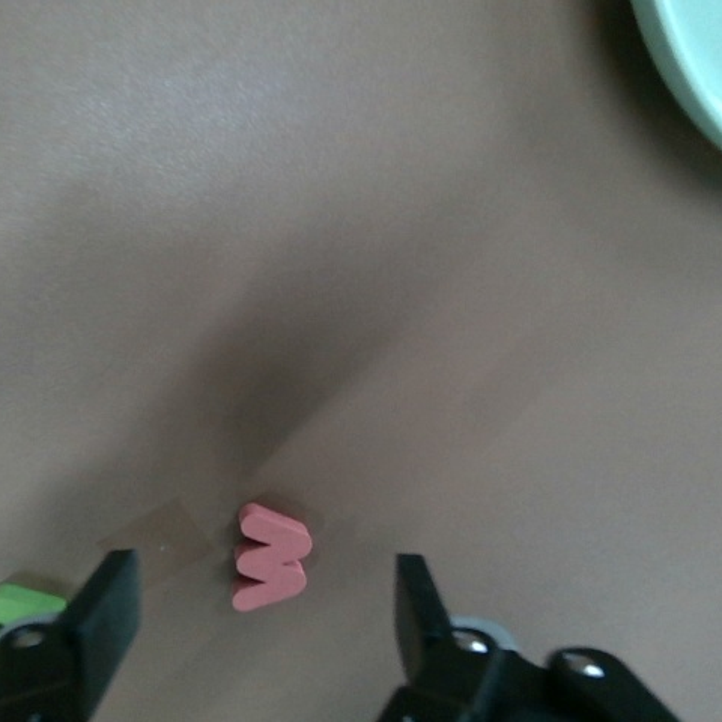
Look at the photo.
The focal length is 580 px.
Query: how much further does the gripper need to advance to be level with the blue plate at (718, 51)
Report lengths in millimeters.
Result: 27mm
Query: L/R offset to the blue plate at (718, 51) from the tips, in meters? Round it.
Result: right: 0.13m
